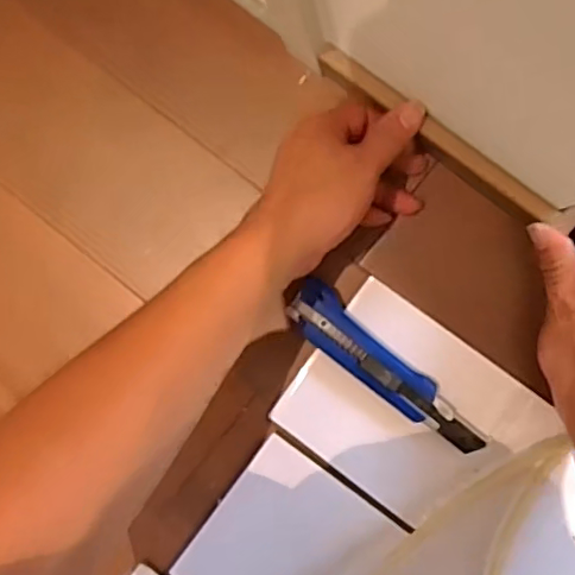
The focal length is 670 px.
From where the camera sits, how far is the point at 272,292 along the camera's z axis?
407 millimetres

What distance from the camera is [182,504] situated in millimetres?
524

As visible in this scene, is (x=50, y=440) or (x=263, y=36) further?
(x=263, y=36)

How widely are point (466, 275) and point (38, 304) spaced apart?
13.45 inches

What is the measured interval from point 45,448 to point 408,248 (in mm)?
297

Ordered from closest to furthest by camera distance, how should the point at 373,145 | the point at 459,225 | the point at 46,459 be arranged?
1. the point at 46,459
2. the point at 373,145
3. the point at 459,225

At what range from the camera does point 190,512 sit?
52.5cm

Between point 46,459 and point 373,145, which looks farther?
point 373,145

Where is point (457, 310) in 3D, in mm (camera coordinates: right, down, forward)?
(129, 17, 505)

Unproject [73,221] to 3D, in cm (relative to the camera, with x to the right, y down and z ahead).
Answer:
(-17.5, -5.4, 54.9)

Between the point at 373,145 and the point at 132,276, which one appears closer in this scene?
the point at 373,145

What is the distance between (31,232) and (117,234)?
69 millimetres

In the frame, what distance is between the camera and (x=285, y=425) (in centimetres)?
50.8

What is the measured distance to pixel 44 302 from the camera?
1.802 ft

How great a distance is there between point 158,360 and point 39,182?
27.6cm

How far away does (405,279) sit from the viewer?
50.4 centimetres

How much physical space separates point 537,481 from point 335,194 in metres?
0.251

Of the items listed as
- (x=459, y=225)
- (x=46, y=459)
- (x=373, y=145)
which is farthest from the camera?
(x=459, y=225)

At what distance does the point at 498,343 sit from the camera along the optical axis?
19.79 inches

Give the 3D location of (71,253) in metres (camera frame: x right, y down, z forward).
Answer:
(-0.175, -0.028, 0.548)

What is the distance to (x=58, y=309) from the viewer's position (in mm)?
548

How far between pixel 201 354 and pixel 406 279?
198 millimetres

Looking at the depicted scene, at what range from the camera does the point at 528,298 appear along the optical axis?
1.647 ft
